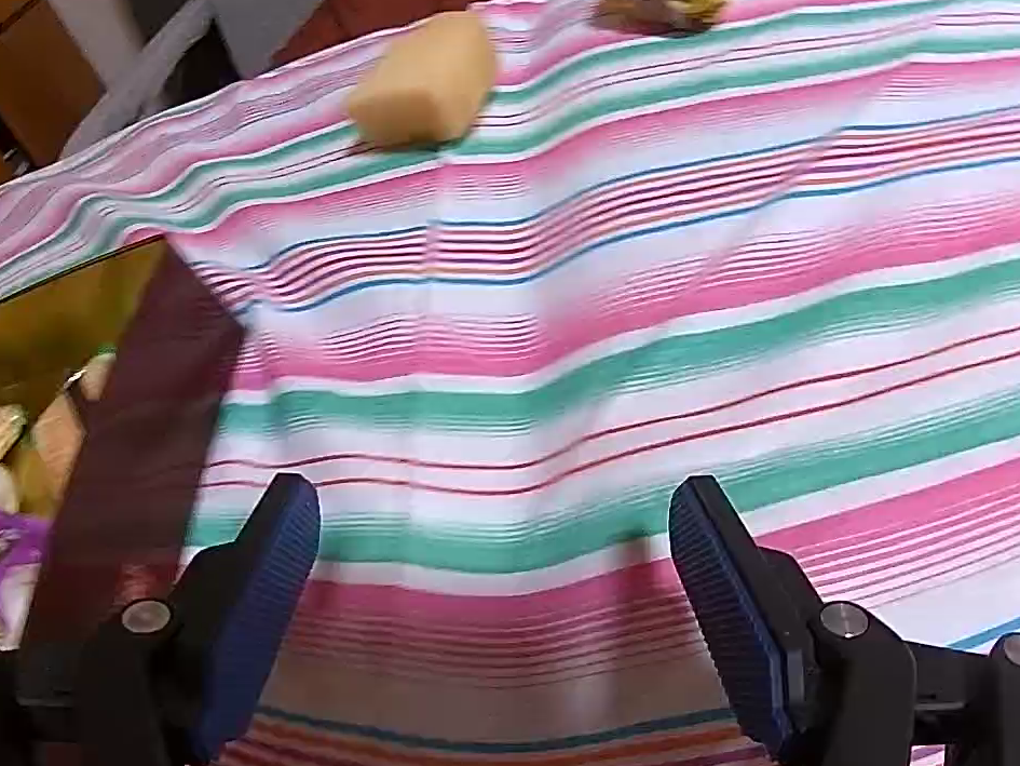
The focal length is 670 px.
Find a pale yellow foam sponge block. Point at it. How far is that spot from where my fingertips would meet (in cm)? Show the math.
Where the fingertips would meet: at (496, 492), depth ≈ 12.9 cm
Pale yellow foam sponge block: at (426, 90), depth ≈ 26.3 cm
Forward = object depth - fingertip depth = 26.3 - 12.9 = 13.4 cm
Right of the fingertips ≈ -2.7 cm
Down from the fingertips ≈ -12.6 cm
Distance = √(forward² + right² + down²) = √(13.4² + (-2.7)² + (-12.6)²) = 18.6 cm
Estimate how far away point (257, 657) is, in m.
0.08
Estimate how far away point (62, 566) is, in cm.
13.9
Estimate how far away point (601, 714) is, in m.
0.12
